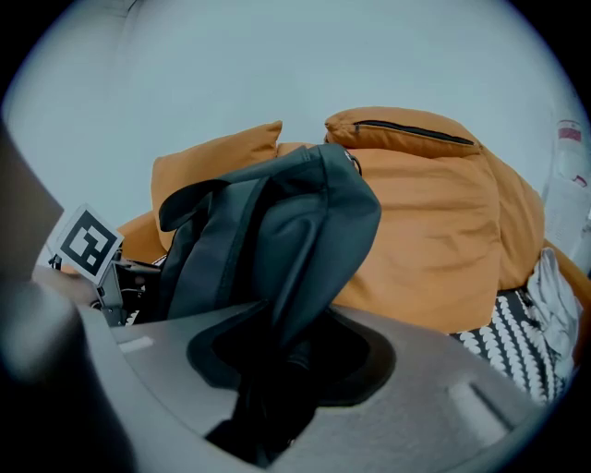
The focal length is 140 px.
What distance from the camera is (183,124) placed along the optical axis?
0.399 metres

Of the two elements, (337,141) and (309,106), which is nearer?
(337,141)

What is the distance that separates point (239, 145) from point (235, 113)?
0.275m

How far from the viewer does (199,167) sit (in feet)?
0.829

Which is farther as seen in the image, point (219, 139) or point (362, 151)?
point (219, 139)

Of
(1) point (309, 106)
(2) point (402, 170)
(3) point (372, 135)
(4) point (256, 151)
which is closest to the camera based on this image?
(2) point (402, 170)

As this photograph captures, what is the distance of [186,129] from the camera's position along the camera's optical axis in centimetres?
40.9

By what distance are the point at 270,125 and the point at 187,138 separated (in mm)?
467

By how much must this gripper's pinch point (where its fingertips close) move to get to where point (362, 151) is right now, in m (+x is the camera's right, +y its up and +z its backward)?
(0.121, 0.191, -0.090)

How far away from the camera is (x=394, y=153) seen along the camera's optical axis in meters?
0.182

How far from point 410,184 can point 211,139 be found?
611 millimetres

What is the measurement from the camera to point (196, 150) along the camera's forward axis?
26.1 cm

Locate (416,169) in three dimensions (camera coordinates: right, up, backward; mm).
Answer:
(185, 99, -157)

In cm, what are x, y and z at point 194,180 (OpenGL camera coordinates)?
(-21.9, 12.1, -25.9)

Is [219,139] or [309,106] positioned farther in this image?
[309,106]

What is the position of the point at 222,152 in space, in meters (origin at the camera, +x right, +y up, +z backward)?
(-0.145, 0.167, -0.240)

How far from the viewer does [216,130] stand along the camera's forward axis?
0.397 m

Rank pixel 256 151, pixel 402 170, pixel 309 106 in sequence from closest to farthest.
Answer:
pixel 402 170 → pixel 256 151 → pixel 309 106

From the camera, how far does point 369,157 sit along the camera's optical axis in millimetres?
189

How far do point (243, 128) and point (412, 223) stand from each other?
520 mm

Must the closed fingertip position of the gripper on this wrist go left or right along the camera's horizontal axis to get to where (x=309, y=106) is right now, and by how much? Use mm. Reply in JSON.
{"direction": "right", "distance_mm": 53}

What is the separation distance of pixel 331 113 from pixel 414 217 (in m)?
0.356

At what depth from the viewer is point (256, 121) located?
36.1cm

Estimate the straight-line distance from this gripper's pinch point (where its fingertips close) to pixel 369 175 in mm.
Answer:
204

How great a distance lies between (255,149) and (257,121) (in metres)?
0.228

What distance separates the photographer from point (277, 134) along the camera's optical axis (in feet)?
0.834
